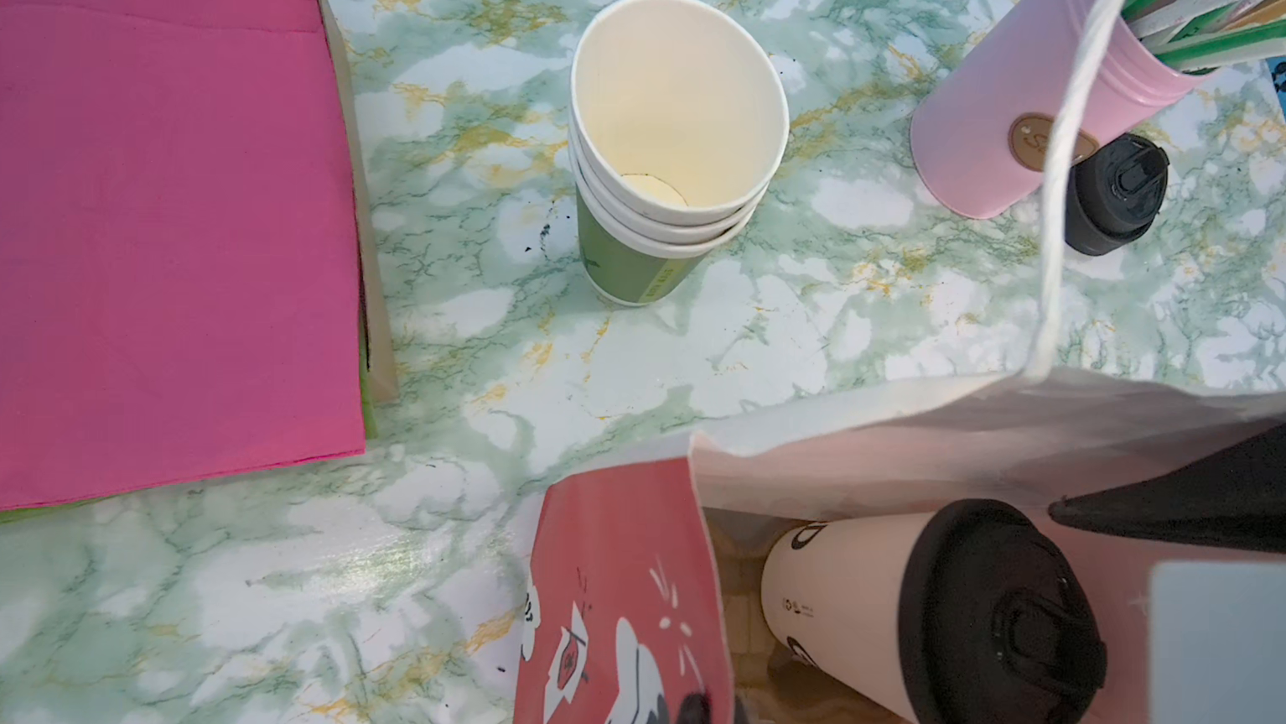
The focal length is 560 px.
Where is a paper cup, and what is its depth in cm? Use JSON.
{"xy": [681, 112], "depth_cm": 25.7}
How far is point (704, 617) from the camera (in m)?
0.083
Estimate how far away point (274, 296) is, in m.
0.249
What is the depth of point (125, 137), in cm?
24.5
